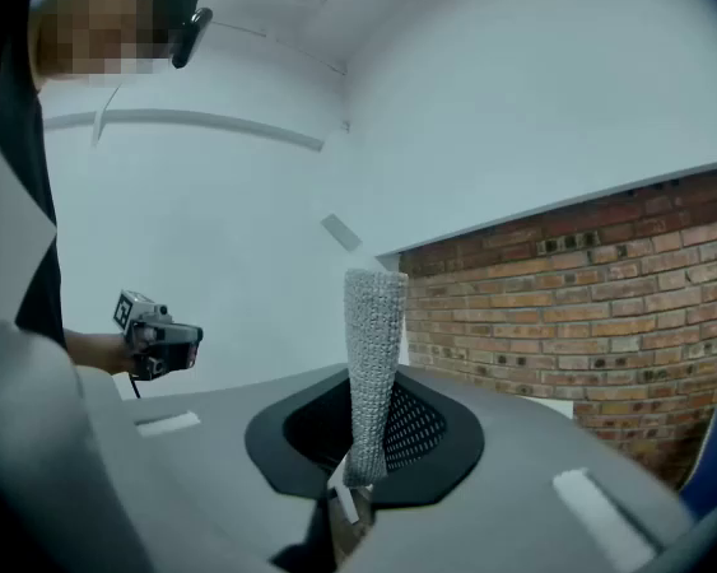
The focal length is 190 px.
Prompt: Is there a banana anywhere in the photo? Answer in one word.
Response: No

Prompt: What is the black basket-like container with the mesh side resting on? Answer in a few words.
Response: A grey surface

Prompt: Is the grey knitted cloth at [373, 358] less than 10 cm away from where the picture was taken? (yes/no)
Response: Yes.

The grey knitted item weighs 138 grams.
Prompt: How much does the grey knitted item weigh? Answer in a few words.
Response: 138 grams

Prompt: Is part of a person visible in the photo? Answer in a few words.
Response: Yes, on the left

